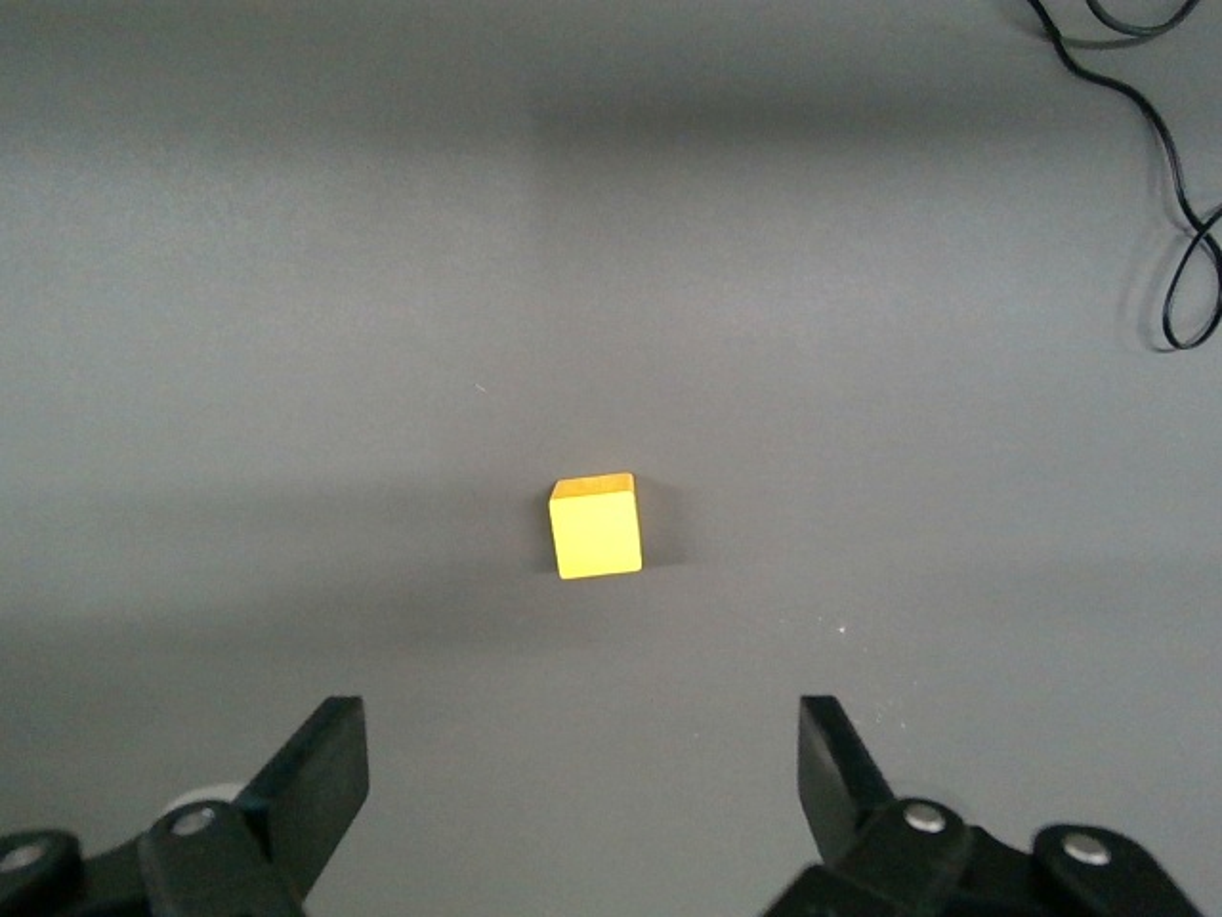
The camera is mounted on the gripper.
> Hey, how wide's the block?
2.0 inches
